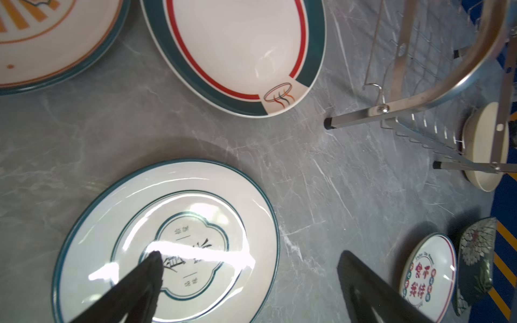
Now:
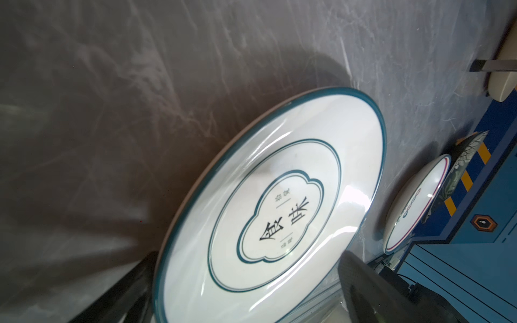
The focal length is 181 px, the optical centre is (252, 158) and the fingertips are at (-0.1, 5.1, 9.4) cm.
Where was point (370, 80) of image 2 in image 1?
[337, 176]
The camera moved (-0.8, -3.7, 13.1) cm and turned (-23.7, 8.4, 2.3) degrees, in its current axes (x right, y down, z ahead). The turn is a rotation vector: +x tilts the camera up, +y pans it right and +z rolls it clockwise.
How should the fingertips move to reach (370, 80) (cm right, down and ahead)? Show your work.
In image 1: (337, 176)
Lens distortion: small
Without the rotation = (337, 176) rotated by (23.7, -8.4, -2.3) degrees = (309, 97)
Shift in x = 309 - 370 = -61 px
Pixels from centre = 309 - 252 = 57 px
Depth = (focal length × move right - pixels from centre × move ahead) / shift = (181 × (-0.8) - 57 × 13.1) / (-61) = (-144.8 - 746.7) / (-61) = -891.5 / (-61) = 14.6 cm
Right of the camera ≈ 9.6 cm
Down from the camera ≈ -5.9 cm
From the fingertips = (right, down, depth) - fingertips = (9.6, -5.9, 14.6) - (-0.1, 5.1, 9.4) = (9.7, -11.0, 5.2) cm
Would closing now pinch that exact spot? no
